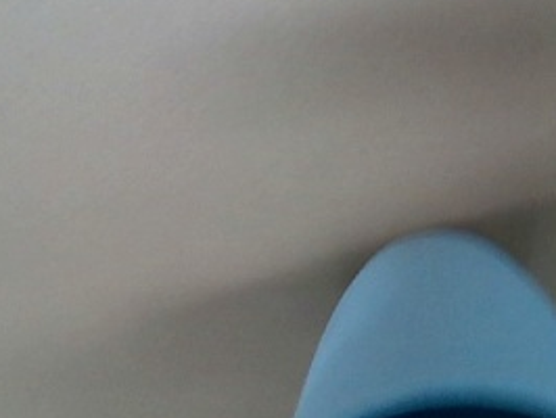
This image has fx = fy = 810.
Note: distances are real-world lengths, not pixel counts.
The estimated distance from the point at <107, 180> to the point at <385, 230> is 9.0 centimeters.
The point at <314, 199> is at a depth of 25.5 centimeters.
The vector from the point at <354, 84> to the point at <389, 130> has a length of 1.8 centimeters.
